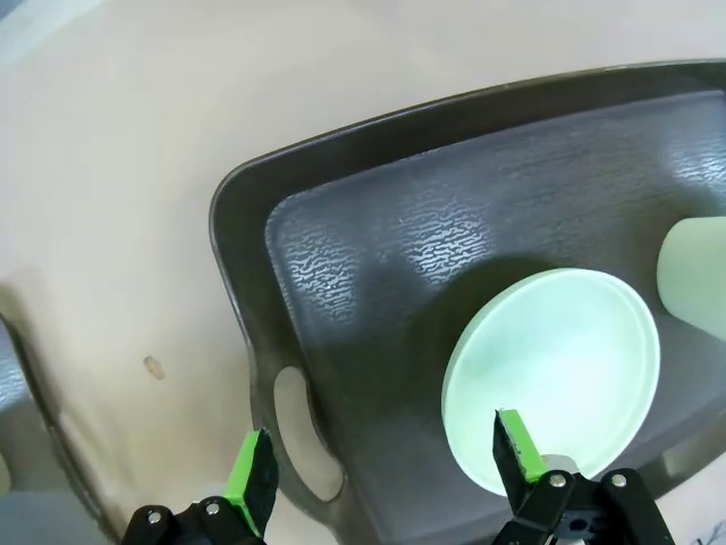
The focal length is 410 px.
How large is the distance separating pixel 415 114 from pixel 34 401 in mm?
284

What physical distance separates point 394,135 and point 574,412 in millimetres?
178

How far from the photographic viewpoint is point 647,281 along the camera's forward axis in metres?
0.22

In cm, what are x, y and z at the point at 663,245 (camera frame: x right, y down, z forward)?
(20.2, -2.3, 21.8)

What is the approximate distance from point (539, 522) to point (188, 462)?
202 millimetres

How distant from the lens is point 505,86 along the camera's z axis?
0.20m

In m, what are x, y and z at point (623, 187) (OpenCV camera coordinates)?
(0.165, -0.058, 0.213)

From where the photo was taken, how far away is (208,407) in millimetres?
210

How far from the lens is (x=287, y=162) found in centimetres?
18.7

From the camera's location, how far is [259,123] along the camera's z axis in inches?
7.47

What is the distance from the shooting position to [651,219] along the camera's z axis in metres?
0.22

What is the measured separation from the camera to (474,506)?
0.23 metres

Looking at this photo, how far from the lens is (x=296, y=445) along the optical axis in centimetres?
20.9

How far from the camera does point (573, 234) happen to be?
21.3cm

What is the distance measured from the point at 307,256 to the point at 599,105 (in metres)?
0.20

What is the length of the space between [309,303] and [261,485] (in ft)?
0.34

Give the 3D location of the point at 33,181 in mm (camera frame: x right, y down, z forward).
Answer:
(-185, -57, 179)

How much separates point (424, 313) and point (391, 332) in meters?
0.02

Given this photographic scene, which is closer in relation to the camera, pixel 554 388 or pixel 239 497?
pixel 239 497

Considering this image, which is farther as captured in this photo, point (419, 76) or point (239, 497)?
point (419, 76)

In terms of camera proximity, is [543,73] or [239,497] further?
[543,73]
